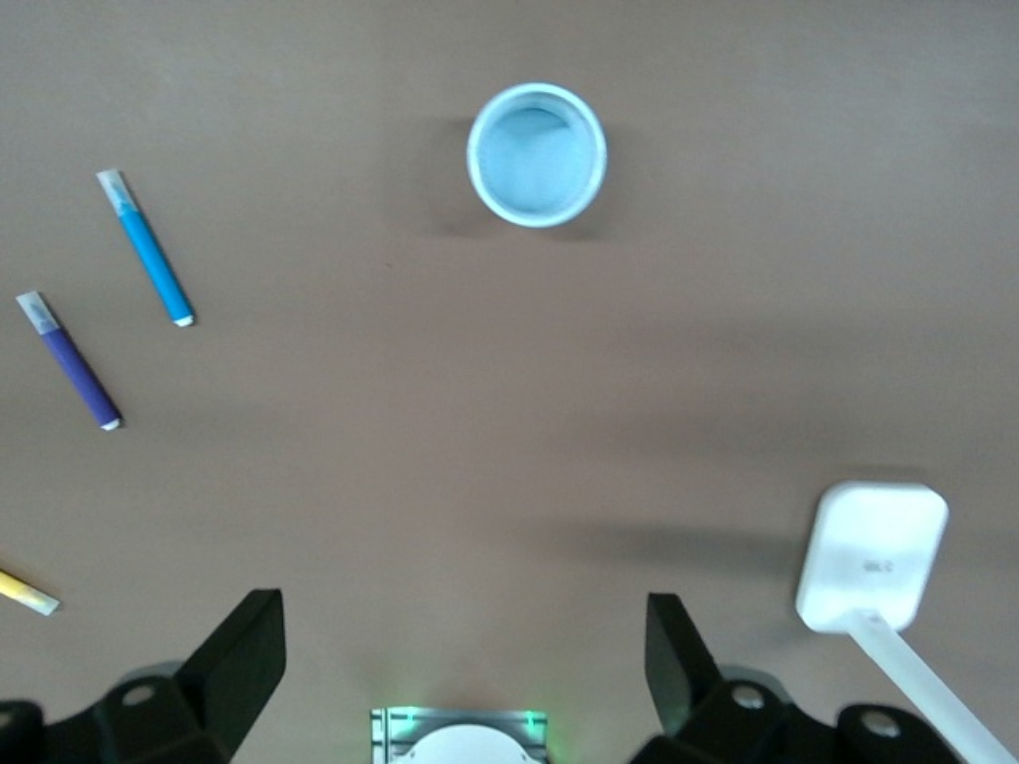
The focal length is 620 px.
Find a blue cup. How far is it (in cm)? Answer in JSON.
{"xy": [537, 155], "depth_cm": 49.2}
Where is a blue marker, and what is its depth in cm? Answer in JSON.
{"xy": [152, 249], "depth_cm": 50.7}
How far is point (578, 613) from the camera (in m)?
0.64
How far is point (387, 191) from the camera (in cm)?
50.2
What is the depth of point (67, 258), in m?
0.52
